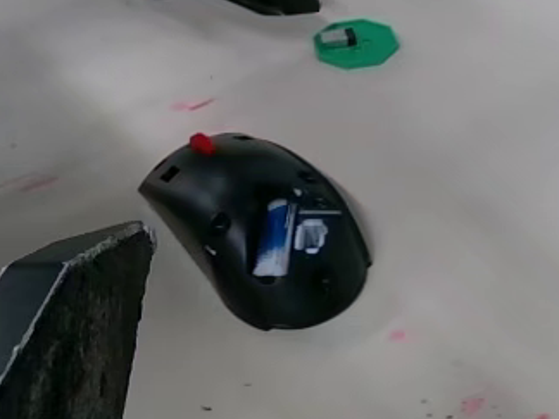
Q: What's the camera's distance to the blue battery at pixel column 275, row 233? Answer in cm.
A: Roughly 24.9 cm.
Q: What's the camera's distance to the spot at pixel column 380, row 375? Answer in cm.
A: Roughly 22.7 cm.
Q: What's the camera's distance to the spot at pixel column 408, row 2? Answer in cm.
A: Roughly 41.1 cm.
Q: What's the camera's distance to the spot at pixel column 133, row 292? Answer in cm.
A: Roughly 9.7 cm.
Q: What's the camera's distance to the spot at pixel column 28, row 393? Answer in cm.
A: Roughly 6.4 cm.
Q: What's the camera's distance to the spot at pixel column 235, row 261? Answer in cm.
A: Roughly 24.5 cm.
